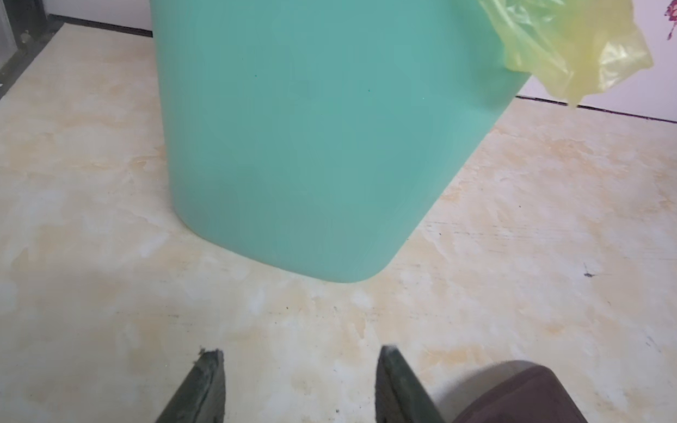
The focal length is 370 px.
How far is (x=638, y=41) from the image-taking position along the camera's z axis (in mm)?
151

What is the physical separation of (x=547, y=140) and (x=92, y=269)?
1.871 feet

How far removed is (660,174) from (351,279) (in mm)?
551

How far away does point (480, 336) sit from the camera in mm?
298

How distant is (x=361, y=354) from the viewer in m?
0.256

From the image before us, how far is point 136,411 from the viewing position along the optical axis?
7.61 inches

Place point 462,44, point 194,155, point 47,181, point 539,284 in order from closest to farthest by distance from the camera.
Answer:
point 462,44
point 194,155
point 47,181
point 539,284

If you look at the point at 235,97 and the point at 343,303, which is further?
the point at 343,303

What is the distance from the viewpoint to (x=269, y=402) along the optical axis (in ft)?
0.718

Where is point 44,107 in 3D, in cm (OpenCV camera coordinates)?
(-26.7, -8.7, 29.2)

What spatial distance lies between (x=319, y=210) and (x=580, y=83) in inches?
4.91

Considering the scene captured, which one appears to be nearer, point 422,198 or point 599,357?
point 422,198

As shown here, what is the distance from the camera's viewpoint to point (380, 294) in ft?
0.954

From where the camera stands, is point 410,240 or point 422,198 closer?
point 422,198

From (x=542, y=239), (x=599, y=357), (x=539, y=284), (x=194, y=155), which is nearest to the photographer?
(x=194, y=155)

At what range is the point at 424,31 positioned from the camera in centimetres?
12.6

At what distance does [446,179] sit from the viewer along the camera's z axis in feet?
0.661

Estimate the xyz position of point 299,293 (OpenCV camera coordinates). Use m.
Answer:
(-0.029, 0.053, 0.267)

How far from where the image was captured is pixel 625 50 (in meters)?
0.147

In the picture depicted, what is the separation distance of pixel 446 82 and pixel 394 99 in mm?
20

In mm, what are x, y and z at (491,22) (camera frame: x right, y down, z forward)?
(51, -60, 124)

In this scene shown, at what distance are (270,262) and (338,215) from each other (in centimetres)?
7.9

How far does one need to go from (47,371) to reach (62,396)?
0.016 m
